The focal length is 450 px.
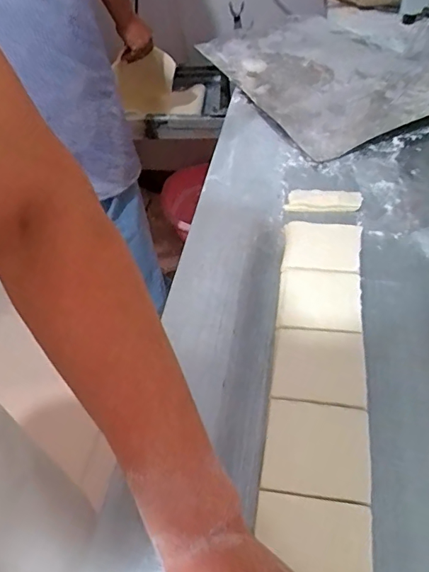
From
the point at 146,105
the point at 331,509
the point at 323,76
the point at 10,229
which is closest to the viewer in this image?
the point at 10,229

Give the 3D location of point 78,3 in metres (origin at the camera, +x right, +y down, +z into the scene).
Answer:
(-0.252, -0.521, 0.834)

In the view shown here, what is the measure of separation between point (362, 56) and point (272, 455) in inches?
31.04

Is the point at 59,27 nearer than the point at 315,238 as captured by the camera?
No

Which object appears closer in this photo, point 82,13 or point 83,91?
point 82,13

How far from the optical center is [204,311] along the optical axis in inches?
19.38

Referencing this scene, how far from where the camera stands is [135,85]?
4.330ft

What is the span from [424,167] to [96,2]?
2.467ft

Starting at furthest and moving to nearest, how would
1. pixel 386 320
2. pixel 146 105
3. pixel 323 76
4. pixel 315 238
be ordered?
pixel 146 105
pixel 323 76
pixel 315 238
pixel 386 320

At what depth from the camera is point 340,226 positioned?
539mm

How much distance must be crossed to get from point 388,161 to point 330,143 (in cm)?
8.7

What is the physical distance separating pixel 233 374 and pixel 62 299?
192mm

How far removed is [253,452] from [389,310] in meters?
0.211

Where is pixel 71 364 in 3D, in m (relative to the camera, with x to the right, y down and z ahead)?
(-0.097, 0.054, 0.308)

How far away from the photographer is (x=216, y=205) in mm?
606

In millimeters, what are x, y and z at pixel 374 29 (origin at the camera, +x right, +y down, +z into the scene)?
(325, -523, 920)

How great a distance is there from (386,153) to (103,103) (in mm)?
622

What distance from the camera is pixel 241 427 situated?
1.282 ft

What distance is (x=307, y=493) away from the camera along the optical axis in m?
0.344

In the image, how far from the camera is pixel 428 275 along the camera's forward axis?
1.630 ft

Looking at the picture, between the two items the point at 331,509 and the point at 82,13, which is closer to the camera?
the point at 331,509

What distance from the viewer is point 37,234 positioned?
0.283 meters

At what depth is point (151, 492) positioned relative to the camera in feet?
0.909
